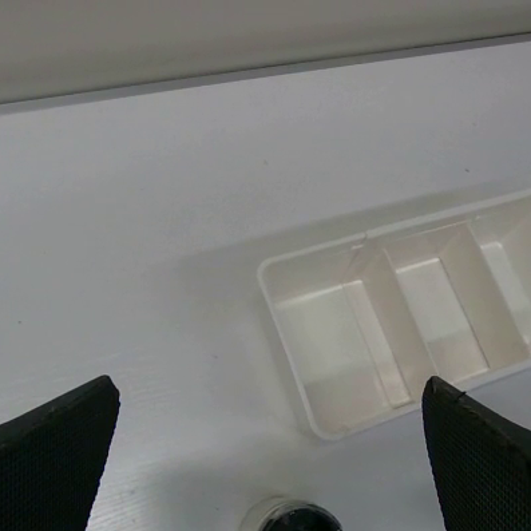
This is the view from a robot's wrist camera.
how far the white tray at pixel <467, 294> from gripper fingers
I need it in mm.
397 mm
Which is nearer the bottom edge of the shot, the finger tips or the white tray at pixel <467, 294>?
the finger tips
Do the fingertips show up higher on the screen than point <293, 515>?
yes
